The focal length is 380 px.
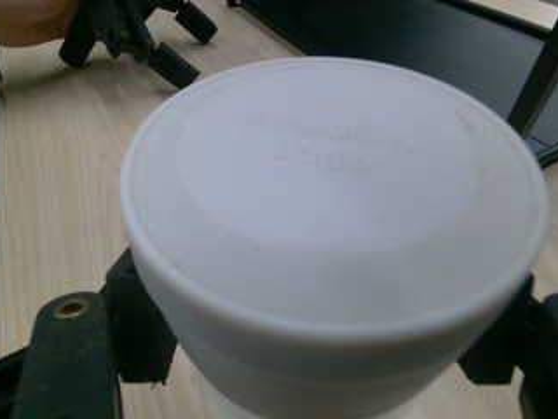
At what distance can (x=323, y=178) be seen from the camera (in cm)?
7.0

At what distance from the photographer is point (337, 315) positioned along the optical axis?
5.4 centimetres

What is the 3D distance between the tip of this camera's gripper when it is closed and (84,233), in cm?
16.2

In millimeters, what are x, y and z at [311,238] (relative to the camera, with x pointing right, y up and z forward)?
(5, -5, 62)

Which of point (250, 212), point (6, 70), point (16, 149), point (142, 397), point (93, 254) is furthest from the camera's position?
point (6, 70)

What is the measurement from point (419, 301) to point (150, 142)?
0.057 metres

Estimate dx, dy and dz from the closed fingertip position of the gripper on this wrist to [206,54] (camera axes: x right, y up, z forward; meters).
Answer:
(-0.077, 0.159, 0.260)

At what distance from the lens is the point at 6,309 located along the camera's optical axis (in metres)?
0.187

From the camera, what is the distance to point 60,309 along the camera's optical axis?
0.239 ft

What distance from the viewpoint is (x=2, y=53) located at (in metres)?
0.392

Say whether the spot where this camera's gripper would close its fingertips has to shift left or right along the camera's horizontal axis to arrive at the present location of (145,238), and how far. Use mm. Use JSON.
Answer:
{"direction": "left", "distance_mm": 27}

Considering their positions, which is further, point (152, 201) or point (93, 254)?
point (93, 254)

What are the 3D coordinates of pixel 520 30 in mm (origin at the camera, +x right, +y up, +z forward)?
(227, 168, 362)

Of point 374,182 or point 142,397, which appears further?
point 142,397

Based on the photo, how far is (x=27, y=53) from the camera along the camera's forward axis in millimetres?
391

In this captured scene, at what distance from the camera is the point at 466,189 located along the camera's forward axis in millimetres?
69

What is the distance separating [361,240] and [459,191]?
22 millimetres

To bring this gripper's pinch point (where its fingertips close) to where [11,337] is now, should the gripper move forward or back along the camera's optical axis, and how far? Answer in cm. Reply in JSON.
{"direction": "forward", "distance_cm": 6.4}

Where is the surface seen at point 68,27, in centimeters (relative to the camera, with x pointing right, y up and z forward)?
(-18.5, 16.1, 32.6)

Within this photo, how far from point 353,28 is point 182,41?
0.177 m

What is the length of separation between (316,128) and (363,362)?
4.6 centimetres

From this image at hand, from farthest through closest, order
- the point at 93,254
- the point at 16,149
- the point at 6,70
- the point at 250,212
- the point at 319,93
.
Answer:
1. the point at 6,70
2. the point at 16,149
3. the point at 93,254
4. the point at 319,93
5. the point at 250,212

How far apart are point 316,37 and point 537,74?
21.9 centimetres

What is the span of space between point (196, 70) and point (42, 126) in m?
0.132

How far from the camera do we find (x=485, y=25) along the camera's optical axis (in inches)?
14.79

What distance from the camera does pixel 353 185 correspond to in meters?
0.069

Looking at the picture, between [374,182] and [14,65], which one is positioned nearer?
[374,182]
